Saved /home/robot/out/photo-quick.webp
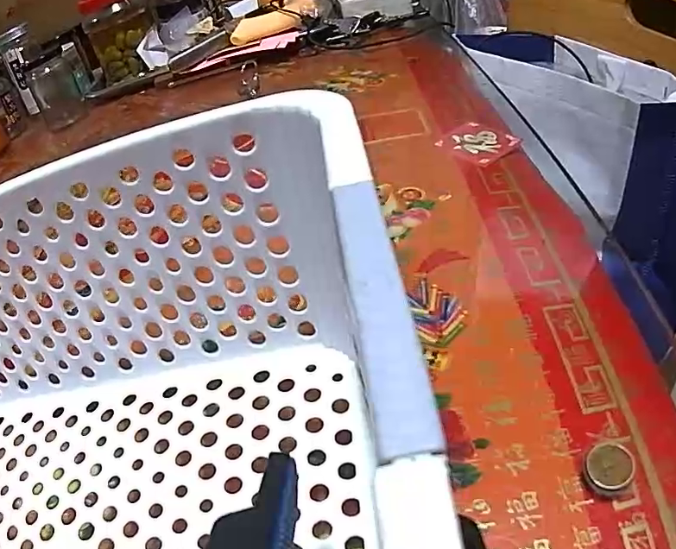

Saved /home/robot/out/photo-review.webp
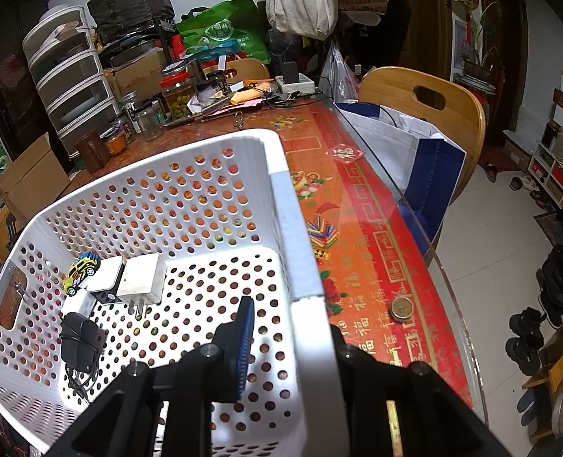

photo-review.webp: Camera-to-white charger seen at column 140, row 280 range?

about 20.5 centimetres

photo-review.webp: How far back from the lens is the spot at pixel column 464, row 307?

about 84.0 centimetres

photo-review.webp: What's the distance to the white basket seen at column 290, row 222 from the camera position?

about 9.4 centimetres

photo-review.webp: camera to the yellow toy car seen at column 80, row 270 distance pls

about 20.8 centimetres

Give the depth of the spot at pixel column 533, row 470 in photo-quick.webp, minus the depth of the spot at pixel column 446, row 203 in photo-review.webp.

-25.9 centimetres

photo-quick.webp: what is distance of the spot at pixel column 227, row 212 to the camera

about 19.7 centimetres

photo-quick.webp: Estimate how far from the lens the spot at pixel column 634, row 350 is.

about 23.0 centimetres

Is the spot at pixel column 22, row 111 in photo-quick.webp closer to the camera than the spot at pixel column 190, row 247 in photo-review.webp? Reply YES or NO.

NO

